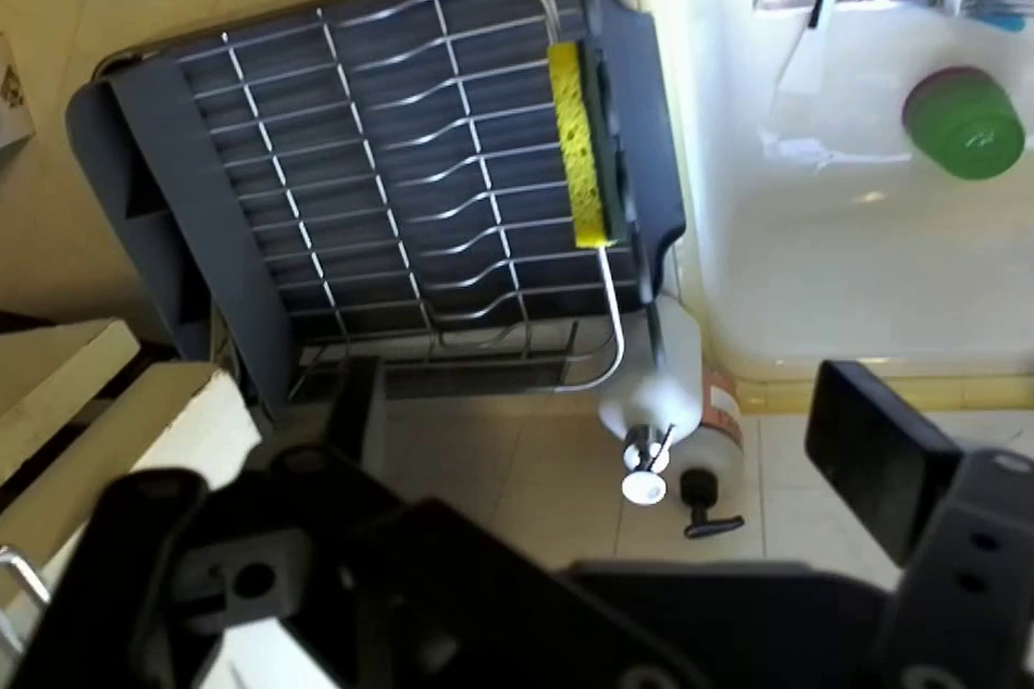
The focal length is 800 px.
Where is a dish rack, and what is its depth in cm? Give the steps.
Location: (314, 143)
Edge pixels: (140, 276), (669, 134)
Size in pixels = sqrt((669 - 140)**2 + (276 - 134)**2) = 548 px
Actual size ~ 41.0 cm
Depth = focal length * actual size / size in pixels = 800 * 41.0 / 548 = 59.9 cm
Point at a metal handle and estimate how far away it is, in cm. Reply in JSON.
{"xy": [0, 556], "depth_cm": 24.4}
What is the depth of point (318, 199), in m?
0.66
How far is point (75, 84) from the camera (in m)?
0.73
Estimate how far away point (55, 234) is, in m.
0.83
